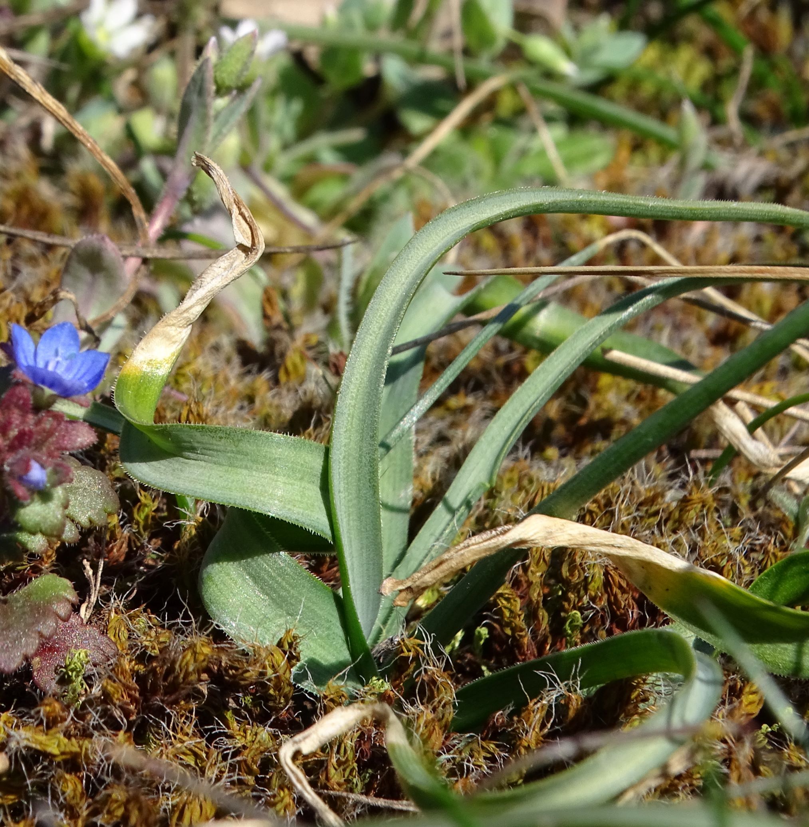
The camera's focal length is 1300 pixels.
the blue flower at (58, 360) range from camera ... 11.0 cm
